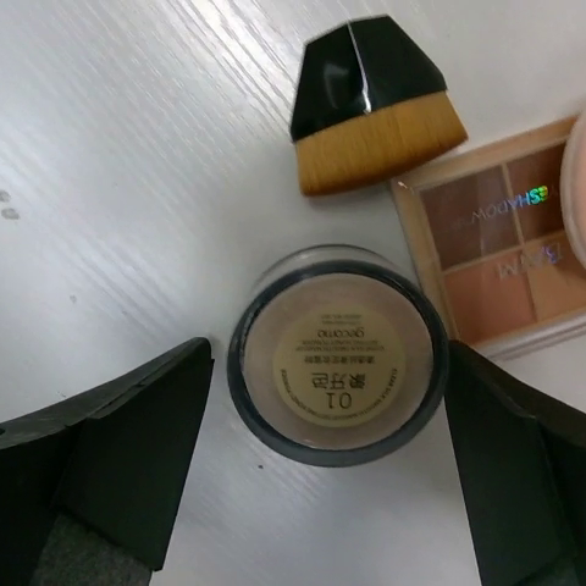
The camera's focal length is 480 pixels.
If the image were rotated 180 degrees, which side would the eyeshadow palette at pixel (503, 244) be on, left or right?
Left
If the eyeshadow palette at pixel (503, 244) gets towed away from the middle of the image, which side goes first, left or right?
Right
